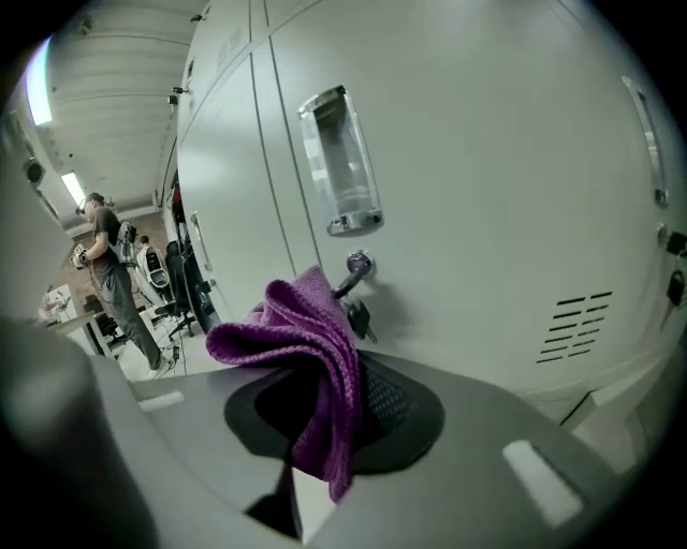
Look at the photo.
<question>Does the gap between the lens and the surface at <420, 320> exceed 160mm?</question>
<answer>Nope.</answer>
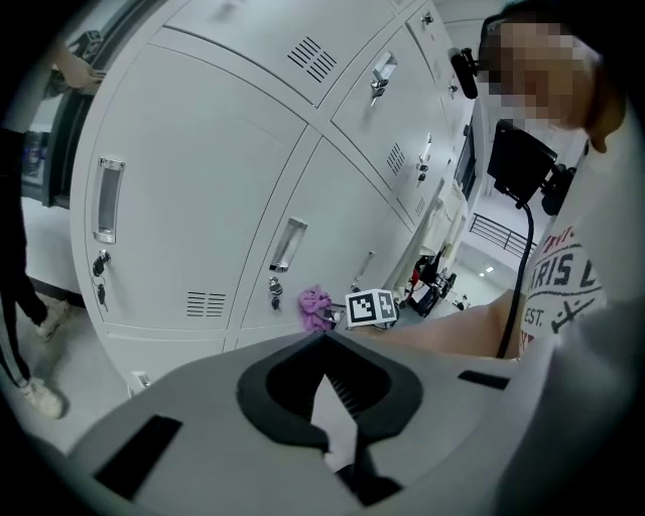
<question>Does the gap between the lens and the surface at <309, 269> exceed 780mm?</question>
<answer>Nope.</answer>
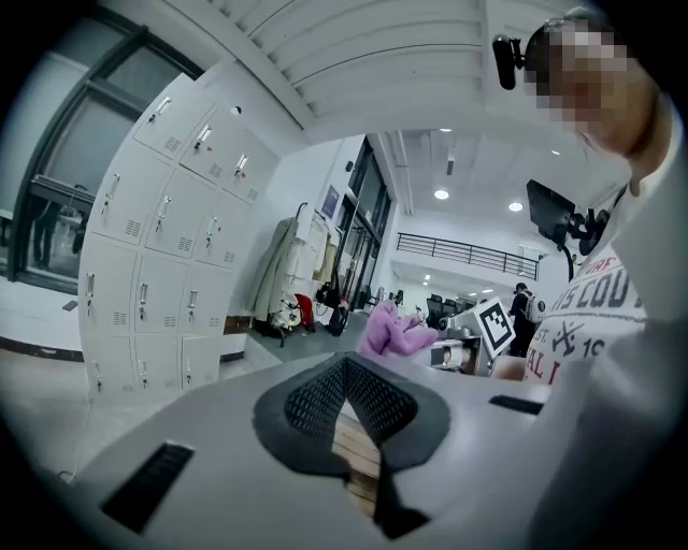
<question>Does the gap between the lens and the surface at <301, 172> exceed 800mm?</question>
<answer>Yep.</answer>
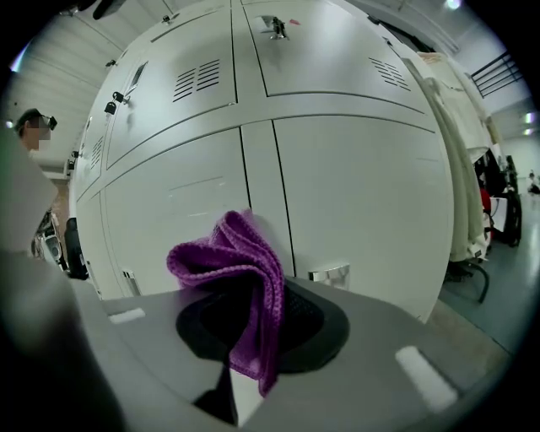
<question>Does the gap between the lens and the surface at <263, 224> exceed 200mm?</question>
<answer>Nope.</answer>
